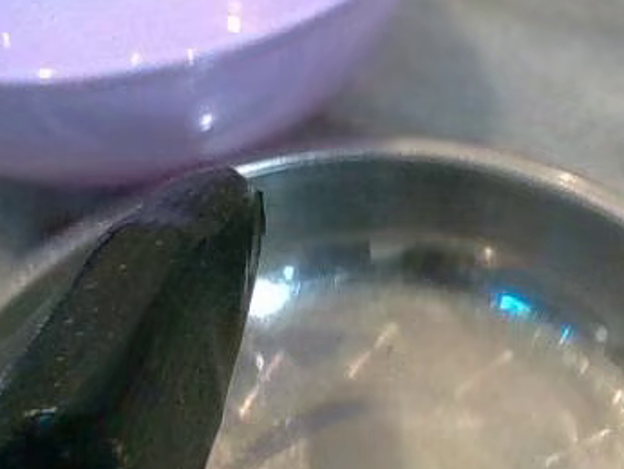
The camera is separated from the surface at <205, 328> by 79 mm.
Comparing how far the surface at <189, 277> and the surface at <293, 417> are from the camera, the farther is the surface at <293, 417>.
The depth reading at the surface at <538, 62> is 211 mm.
